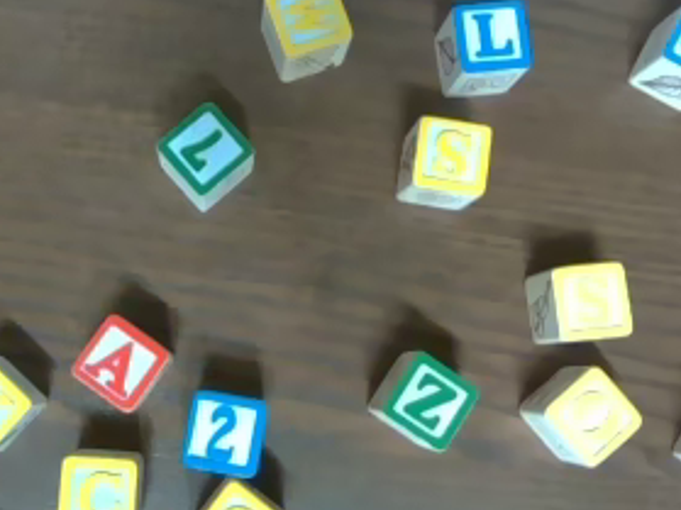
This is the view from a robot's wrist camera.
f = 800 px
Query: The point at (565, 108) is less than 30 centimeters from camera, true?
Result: no
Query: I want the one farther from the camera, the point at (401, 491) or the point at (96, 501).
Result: the point at (401, 491)
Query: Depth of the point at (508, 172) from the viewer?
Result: 37.3 centimeters
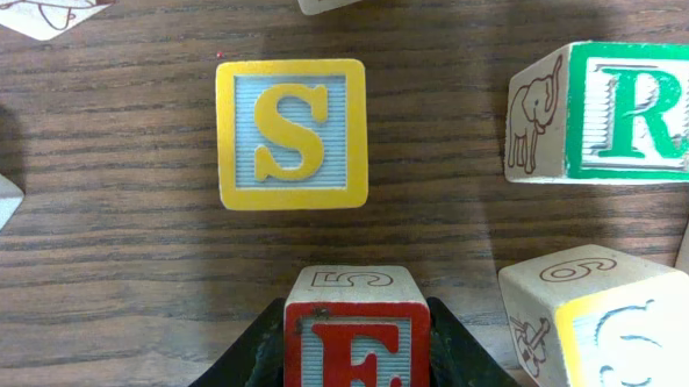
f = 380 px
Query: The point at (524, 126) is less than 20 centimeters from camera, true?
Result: yes
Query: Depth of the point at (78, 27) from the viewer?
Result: 10.4 centimeters
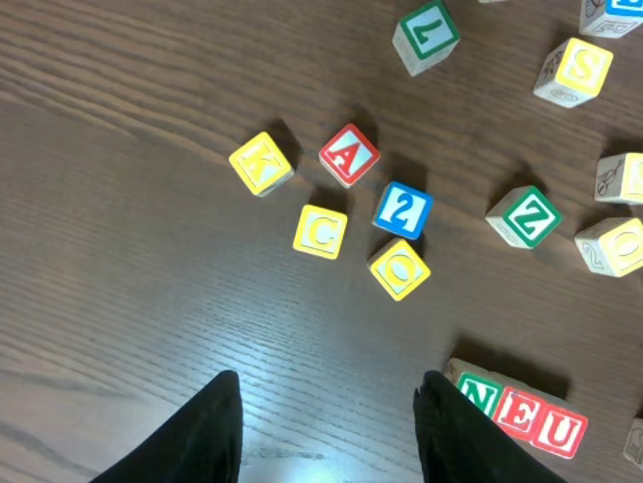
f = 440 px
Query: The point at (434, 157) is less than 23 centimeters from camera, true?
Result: no
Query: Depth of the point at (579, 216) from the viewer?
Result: 30.6 centimeters
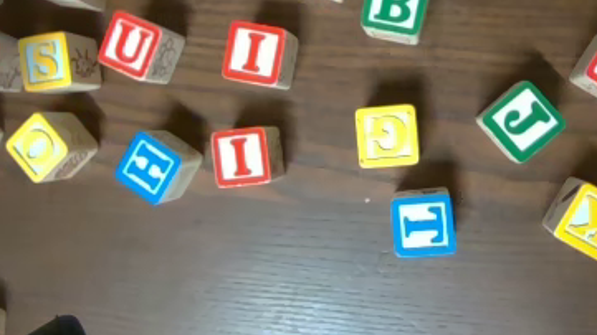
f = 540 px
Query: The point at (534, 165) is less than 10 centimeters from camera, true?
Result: no
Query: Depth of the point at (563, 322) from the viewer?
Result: 28.2 centimeters
